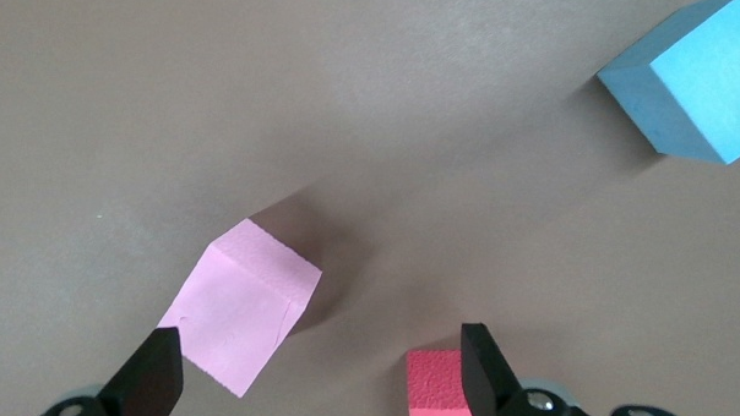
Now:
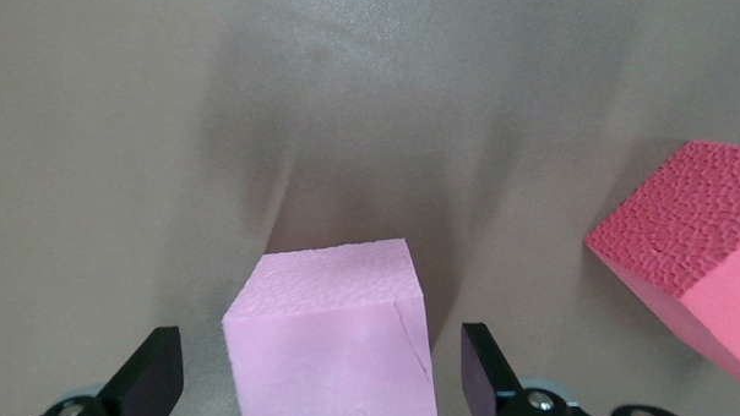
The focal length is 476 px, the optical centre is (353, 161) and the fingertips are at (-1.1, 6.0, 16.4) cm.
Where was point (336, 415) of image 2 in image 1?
[220, 327]
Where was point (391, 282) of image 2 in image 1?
[296, 291]
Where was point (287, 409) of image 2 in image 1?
[202, 305]
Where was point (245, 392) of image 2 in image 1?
[191, 282]
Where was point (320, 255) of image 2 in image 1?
[274, 244]
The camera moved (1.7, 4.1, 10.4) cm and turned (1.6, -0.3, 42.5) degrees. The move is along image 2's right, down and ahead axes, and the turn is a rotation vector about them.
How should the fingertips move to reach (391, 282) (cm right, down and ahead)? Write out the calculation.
Match in image 1: (296, 291)
Lens distortion: small
Without the rotation = (296, 291) rotated by (-1.6, 0.3, -42.5) degrees = (406, 308)
Parallax in y = 308 - 282 = 26 px
Pixels from centre = 308 - 161 = 147 px
Depth = (focal length * move down - pixels from centre * move ahead) / parallax = (476 * 4.1 - 147 * 10.4) / 26 = (1951.6 - 1528.8) / 26 = 422.8 / 26 = 16.3 cm
Right of the camera = (x - centre x) * depth / focal length = (391 - 353) * 16.3 / 476 = 1.3 cm
Down from the camera = (y - centre y) * depth / focal length = (282 - 161) * 16.3 / 476 = 4.1 cm
From the fingertips = (right, down, depth) - fingertips = (1.3, 4.1, 16.3) - (-1.1, 6.0, 16.4) = (2.4, -1.9, -0.1) cm
Between the fingers? no
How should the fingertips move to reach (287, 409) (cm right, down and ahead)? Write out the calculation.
Match in image 1: (202, 305)
Lens distortion: small
Without the rotation = (202, 305) rotated by (-1.6, 0.3, -42.5) degrees = (346, 383)
Parallax in x = 346 - 287 = 59 px
Pixels from centre = 346 - 353 = -7 px
Depth = (focal length * move right - pixels from centre * move ahead) / parallax = (476 * 1.7 - (-7) * 10.4) / 59 = (809.2 - (-72.8)) / 59 = 882 / 59 = 14.9 cm
Right of the camera = (x - centre x) * depth / focal length = (287 - 353) * 14.9 / 476 = -2.1 cm
Down from the camera = (y - centre y) * depth / focal length = (409 - 161) * 14.9 / 476 = 7.8 cm
From the fingertips = (right, down, depth) - fingertips = (-2.1, 7.8, 14.9) - (-1.1, 6.0, 16.4) = (-1.0, 1.8, -1.5) cm
Between the fingers? maybe
